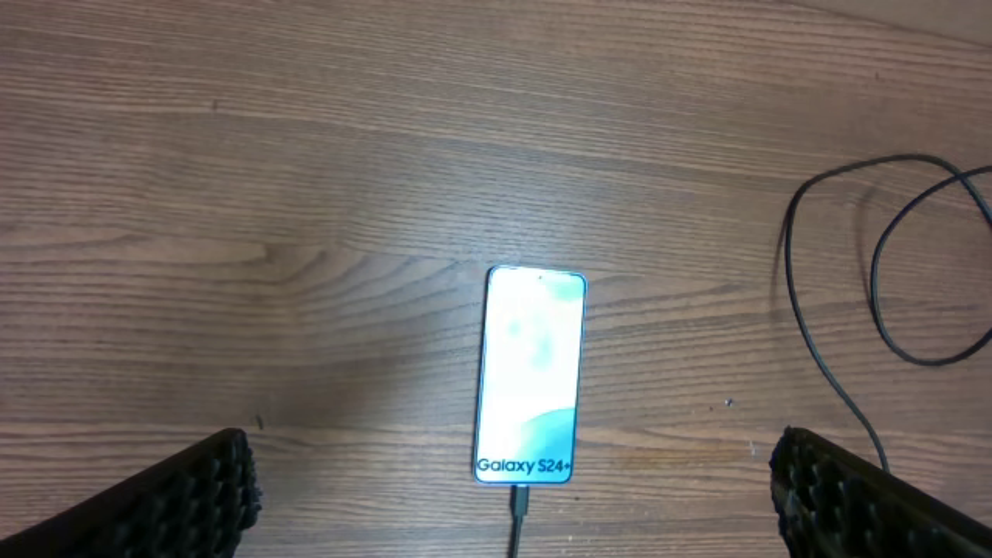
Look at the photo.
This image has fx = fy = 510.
<question>Width of the phone please. Roughly is fine.</question>
<answer>My estimate is 3 inches.</answer>
<question>So how far away from us is the phone in this picture? Roughly is fine.</question>
<answer>Somewhere near 15 inches.</answer>
<question>Quick question, how long is the phone? Roughly is fine.</question>
<answer>Probably 6 inches.</answer>
